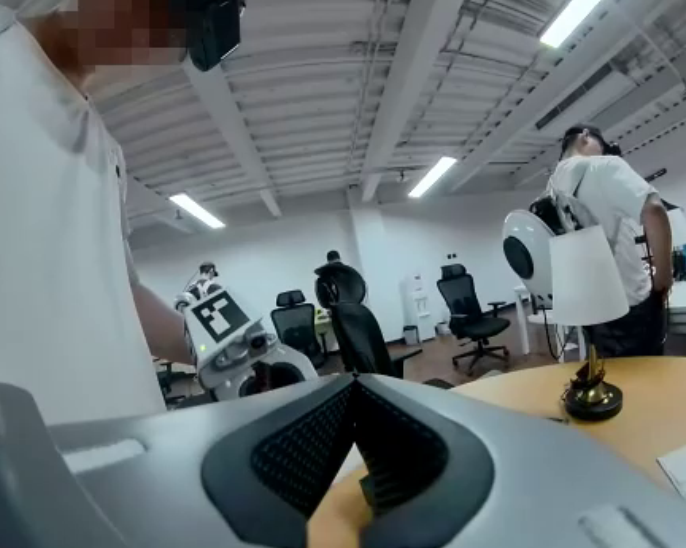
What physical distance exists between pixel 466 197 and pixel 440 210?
0.617 metres

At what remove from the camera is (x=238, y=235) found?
3.990m

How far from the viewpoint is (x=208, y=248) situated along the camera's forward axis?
3.922m

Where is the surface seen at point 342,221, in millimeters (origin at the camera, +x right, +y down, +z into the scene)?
(-19, -909, 4090)

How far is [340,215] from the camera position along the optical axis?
4.092m

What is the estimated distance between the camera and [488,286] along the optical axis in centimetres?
409.3

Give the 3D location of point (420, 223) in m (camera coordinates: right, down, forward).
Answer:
(1.389, -0.919, 4.128)

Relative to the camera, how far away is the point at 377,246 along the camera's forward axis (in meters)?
3.963

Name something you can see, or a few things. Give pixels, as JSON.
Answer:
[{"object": "brass-footed lamp", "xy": [594, 393]}]

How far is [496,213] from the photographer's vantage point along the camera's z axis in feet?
13.494

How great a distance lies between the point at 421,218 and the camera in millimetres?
4143

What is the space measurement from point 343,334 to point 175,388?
12.932ft

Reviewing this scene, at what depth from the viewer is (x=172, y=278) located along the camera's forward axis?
3833 mm
